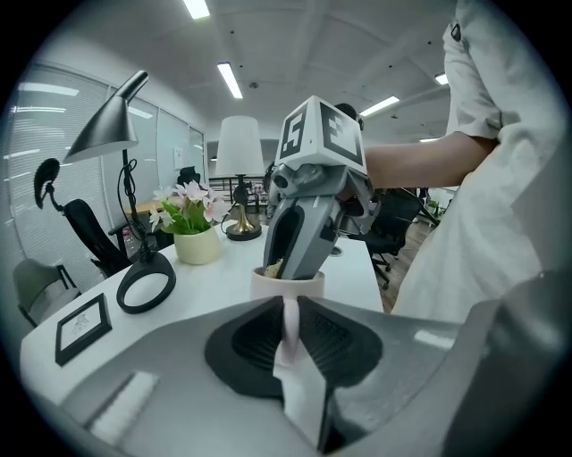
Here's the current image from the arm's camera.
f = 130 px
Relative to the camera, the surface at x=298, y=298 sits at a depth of 10.4 centimetres.
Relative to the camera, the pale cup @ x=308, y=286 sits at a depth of 11.9 centimetres.
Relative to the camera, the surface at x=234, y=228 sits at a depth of 46.1 centimetres.
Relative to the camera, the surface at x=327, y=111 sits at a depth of 9.5 centimetres.
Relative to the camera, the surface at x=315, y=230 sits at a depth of 11.0 centimetres.
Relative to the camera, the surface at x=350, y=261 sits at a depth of 33.6 centimetres.
